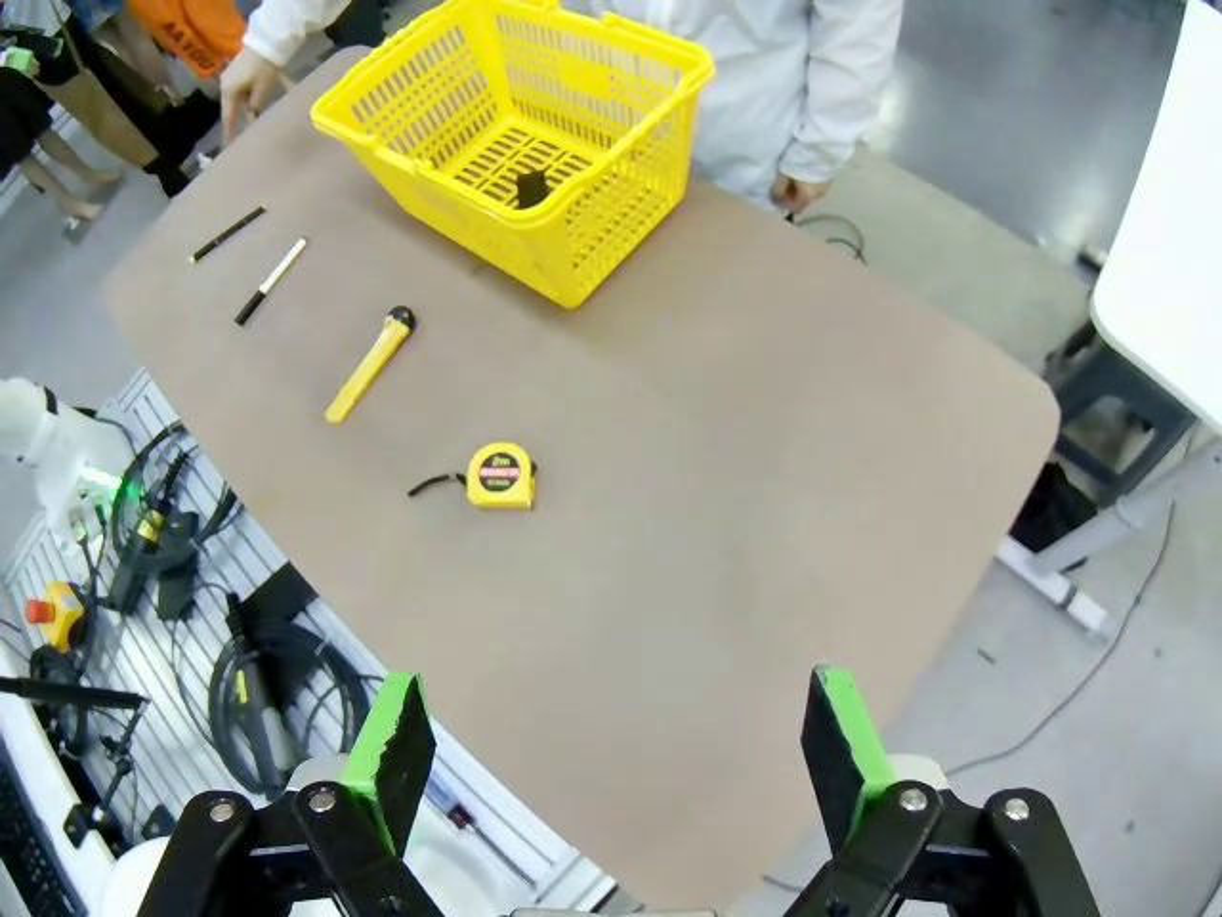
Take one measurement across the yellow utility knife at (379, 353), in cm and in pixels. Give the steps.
Physical span ≈ 14.1 cm
Opposite edges: (336, 422), (408, 309)
Span in pixels = sqrt((408 - 336)^2 + (422 - 309)^2) = 134 px
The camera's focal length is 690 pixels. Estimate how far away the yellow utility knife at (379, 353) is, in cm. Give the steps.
Depth = focal length * physical span / span in pixels = 690 * 14.1 / 134 = 72.6 cm
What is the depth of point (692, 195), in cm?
71.7
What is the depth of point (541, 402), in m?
0.655
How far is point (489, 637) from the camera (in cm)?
58.4
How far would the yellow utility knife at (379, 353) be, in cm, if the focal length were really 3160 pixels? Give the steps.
Depth = focal length * physical span / span in pixels = 3160 * 14.1 / 134 = 332.5 cm
